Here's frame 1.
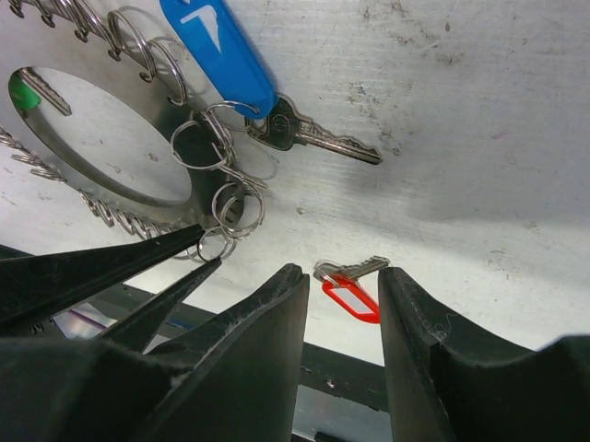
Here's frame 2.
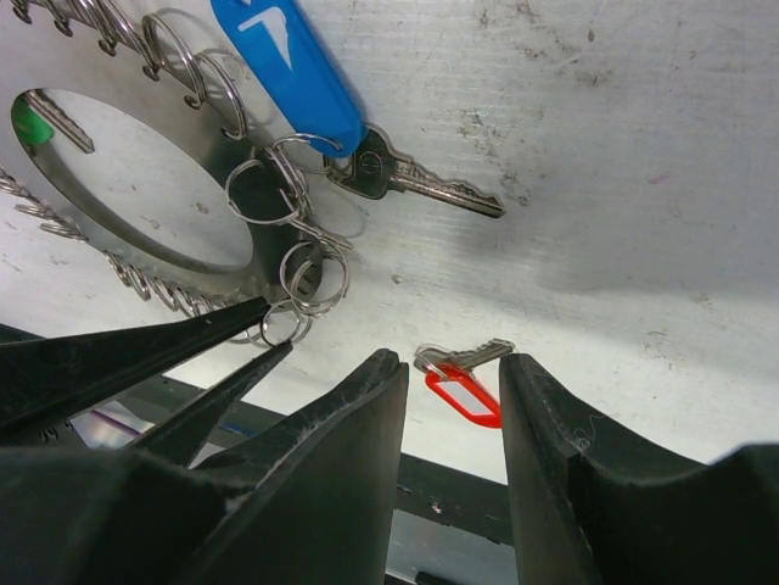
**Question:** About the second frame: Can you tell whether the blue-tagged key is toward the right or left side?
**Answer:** Left.

